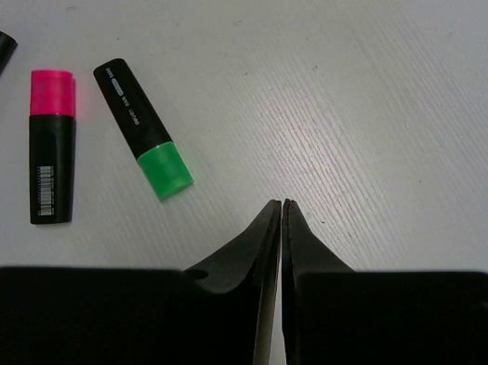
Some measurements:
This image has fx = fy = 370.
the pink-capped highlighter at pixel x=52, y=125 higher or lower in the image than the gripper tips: Higher
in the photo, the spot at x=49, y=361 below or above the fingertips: Below
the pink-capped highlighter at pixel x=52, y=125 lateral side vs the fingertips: Left
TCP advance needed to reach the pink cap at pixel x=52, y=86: 12 centimeters
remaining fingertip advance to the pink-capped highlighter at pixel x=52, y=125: 9 centimeters
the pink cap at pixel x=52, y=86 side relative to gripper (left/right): Left
